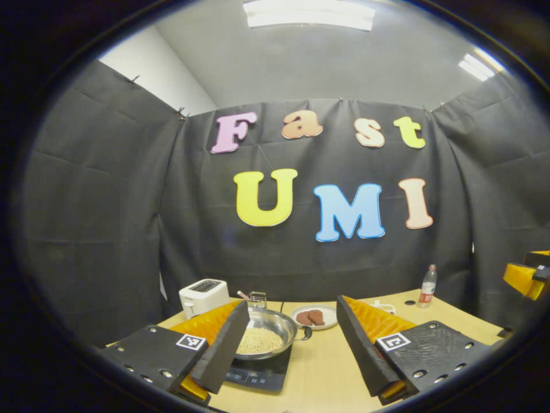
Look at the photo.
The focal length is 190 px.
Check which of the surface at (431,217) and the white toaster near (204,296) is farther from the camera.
the surface at (431,217)
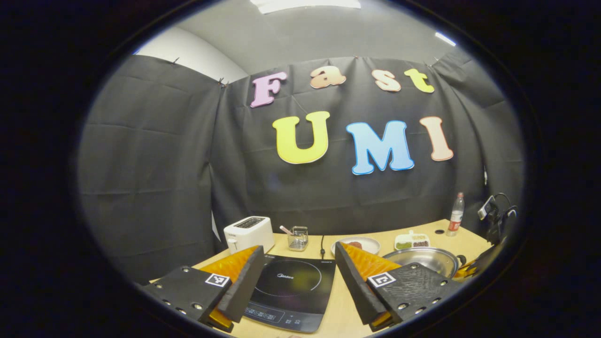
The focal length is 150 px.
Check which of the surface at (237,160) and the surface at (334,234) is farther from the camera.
the surface at (237,160)
